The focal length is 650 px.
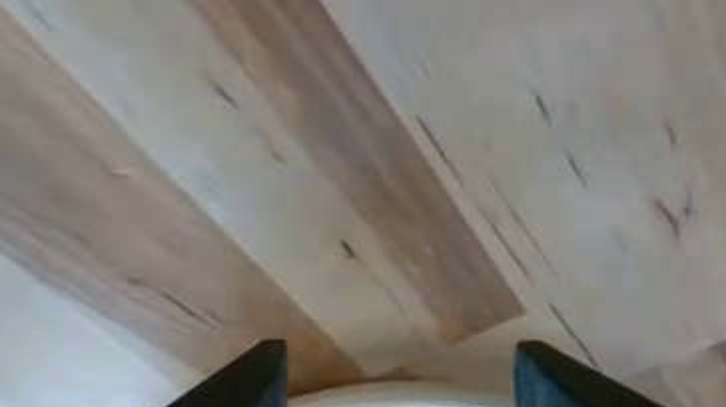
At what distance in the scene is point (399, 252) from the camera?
0.147 metres

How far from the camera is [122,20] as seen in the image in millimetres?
116

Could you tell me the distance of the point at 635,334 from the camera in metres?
0.163

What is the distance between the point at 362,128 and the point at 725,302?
0.334 feet

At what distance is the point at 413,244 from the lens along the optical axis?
145 mm

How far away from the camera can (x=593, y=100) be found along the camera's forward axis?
0.127 m

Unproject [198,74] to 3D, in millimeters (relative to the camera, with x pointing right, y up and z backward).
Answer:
(-30, 23, -122)

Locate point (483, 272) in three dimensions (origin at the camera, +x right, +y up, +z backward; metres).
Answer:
(0.028, -0.016, -0.150)

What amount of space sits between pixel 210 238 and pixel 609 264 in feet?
0.301

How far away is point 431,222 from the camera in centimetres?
14.2

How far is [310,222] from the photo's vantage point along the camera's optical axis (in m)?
0.141

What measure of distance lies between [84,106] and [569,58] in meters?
0.091

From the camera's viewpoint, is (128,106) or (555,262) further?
(555,262)

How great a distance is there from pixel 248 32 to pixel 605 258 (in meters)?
0.093

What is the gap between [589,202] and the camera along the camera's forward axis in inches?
5.52

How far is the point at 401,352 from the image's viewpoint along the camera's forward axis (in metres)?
0.165

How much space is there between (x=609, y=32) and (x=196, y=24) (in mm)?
74

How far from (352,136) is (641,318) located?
0.089 m

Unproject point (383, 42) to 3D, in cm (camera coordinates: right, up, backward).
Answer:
(0.4, 2.9, -12.0)

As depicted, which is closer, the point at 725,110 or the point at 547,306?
the point at 725,110
